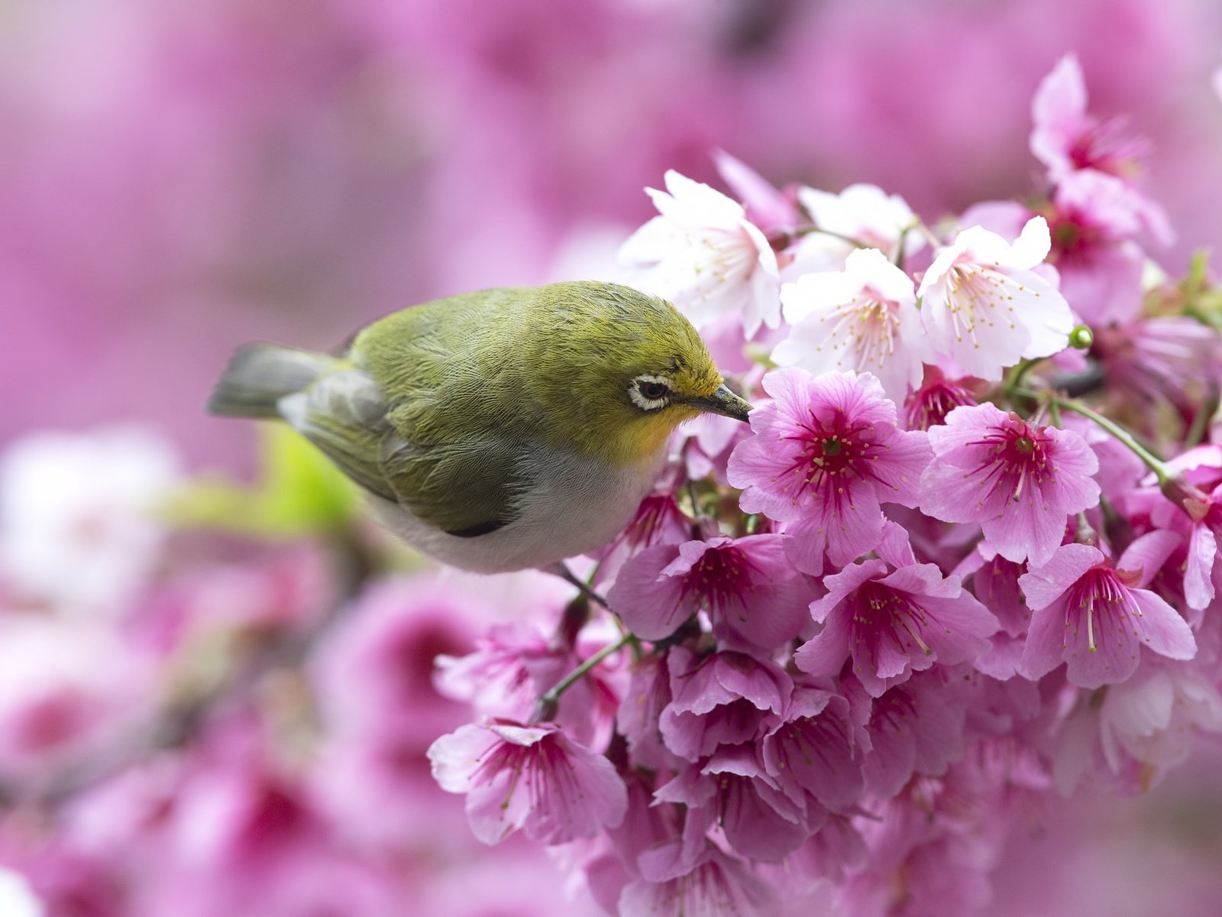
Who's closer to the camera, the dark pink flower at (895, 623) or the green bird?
the dark pink flower
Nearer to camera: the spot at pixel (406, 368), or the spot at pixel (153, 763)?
the spot at pixel (406, 368)
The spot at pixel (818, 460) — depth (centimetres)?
25.7 cm
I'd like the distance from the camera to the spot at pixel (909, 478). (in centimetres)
25.4 cm
